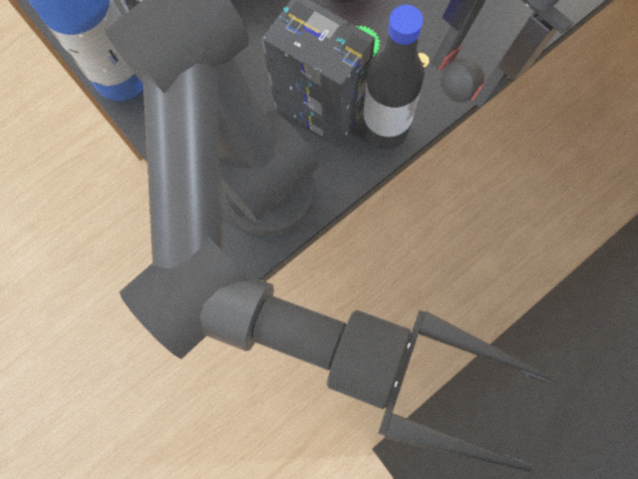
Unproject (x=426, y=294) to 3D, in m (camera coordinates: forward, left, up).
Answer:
(1.649, -0.289, -0.149)

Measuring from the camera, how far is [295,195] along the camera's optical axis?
724mm

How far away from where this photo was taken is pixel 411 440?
49.7 centimetres

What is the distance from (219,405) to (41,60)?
1168mm

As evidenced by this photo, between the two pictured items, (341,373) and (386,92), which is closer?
(341,373)

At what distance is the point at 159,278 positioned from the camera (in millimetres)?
523

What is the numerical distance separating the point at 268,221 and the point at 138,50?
10.89 inches

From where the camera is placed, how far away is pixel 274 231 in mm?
720

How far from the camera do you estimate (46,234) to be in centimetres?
171.7

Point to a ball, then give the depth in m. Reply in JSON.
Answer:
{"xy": [462, 79], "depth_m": 0.586}

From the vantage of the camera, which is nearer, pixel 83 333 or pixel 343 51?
pixel 343 51

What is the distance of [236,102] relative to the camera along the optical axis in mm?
567

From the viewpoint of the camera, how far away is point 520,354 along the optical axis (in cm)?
110.4

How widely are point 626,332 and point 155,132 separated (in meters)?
0.558

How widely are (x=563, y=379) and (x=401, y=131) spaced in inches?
13.87

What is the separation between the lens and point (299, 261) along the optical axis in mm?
1680

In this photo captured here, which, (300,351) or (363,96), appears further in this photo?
(363,96)

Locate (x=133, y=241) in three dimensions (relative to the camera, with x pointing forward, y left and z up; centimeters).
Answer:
(170.5, 51.9, -0.7)
